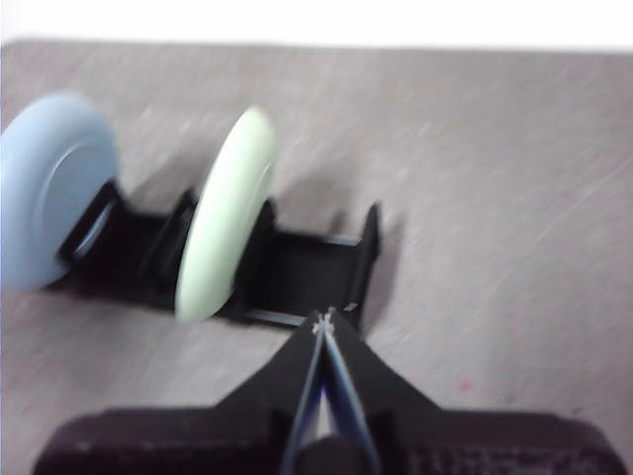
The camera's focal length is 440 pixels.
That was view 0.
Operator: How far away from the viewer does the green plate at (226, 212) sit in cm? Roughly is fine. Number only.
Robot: 32
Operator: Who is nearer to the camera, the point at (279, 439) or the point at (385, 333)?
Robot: point at (279, 439)
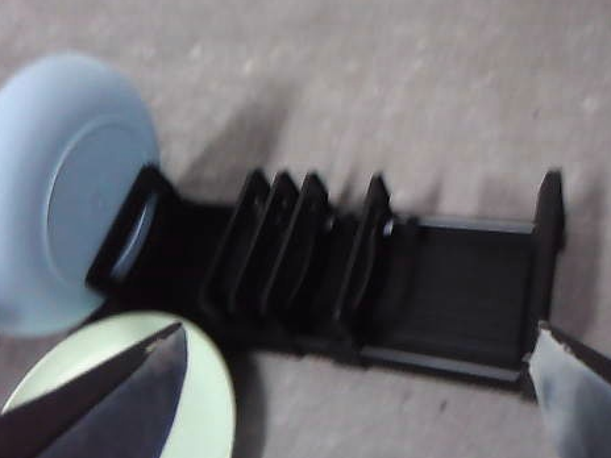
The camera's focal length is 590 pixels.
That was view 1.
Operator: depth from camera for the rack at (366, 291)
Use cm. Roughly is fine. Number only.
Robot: 40
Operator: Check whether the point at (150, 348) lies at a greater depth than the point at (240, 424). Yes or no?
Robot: No.
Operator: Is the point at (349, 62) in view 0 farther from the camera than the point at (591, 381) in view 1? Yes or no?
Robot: Yes.
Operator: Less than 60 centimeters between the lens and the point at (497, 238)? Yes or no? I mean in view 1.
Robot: Yes.
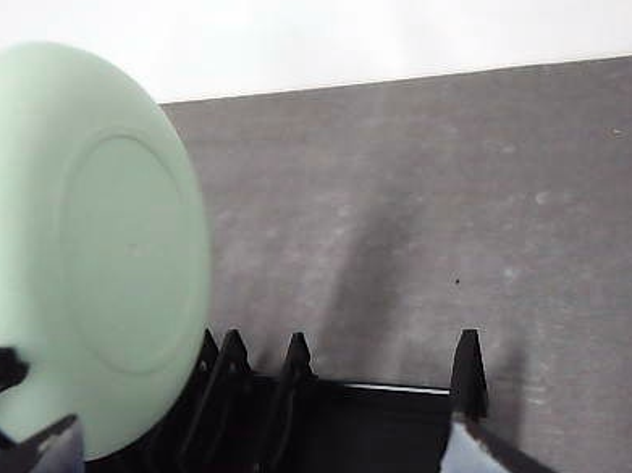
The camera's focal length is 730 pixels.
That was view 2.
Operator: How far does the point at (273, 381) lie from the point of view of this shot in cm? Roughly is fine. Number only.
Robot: 53
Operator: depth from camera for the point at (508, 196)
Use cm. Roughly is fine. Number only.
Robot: 63
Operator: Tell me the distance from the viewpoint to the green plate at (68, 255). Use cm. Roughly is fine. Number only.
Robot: 33
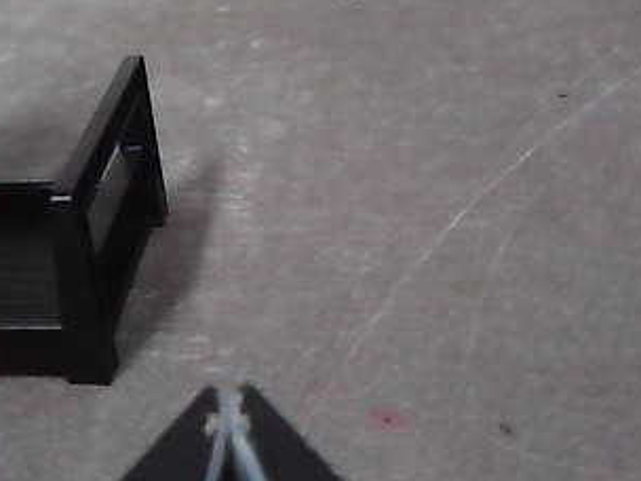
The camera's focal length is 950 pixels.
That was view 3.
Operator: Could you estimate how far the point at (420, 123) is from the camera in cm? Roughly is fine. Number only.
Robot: 50
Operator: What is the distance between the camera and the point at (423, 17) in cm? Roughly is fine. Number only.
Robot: 62
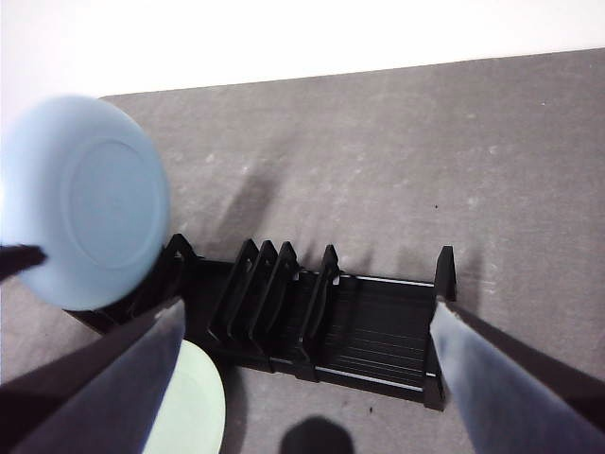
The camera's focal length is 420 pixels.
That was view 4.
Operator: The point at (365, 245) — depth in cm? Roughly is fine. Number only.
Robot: 50
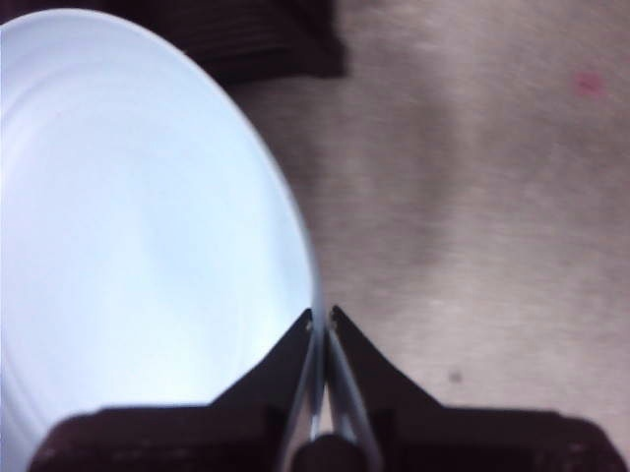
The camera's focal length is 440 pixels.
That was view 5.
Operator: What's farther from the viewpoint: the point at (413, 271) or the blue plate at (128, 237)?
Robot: point at (413, 271)
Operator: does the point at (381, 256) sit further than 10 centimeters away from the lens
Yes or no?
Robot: Yes.
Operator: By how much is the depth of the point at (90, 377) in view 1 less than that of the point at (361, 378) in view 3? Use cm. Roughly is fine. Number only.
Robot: 23
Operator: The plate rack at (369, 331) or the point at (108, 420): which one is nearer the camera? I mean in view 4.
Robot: point at (108, 420)
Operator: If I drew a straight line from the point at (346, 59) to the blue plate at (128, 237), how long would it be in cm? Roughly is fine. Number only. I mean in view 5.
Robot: 13
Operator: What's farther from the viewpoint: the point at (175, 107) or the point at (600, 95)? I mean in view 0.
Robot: point at (175, 107)
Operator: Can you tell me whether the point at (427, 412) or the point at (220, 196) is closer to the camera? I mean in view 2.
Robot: point at (427, 412)
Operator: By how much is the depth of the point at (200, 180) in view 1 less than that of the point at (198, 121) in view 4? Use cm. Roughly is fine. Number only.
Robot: 22
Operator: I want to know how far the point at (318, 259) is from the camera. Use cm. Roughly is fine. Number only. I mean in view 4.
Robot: 51
